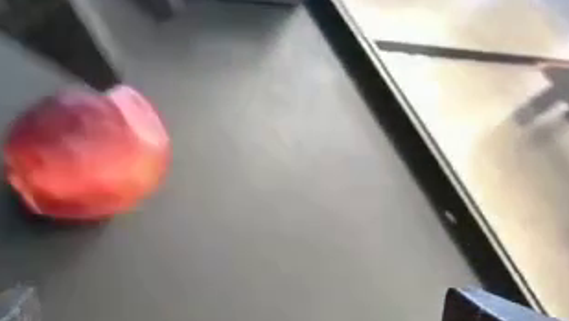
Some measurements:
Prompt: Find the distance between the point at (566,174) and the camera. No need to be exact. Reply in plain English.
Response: The z-distance from the camera to the point at (566,174) is 2901 mm.

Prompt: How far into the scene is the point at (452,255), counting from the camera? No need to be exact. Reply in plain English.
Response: By my estimate, the point at (452,255) is 507 mm from the camera.

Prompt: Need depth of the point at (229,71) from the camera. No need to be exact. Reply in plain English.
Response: The depth at the point at (229,71) is 475 mm.

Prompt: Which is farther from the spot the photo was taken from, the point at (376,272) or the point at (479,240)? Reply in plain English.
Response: Seen from the camera, of the point at (376,272) and the point at (479,240) the further one is the point at (479,240).

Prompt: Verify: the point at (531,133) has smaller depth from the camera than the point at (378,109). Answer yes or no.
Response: No.

